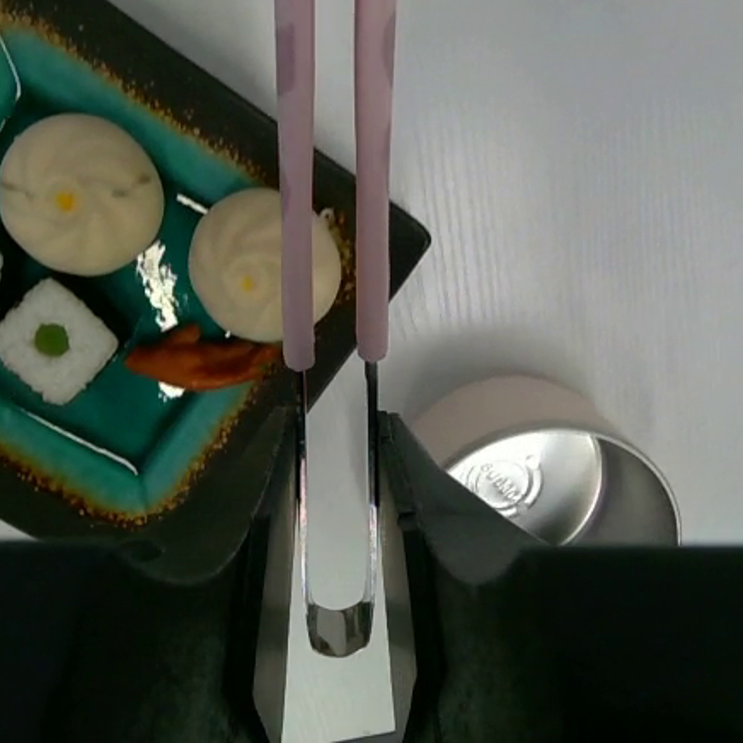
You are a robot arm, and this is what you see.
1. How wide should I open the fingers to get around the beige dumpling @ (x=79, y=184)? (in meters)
That'd be about 0.058 m.
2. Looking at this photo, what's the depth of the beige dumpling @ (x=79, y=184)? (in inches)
Somewhere near 9.1 in.
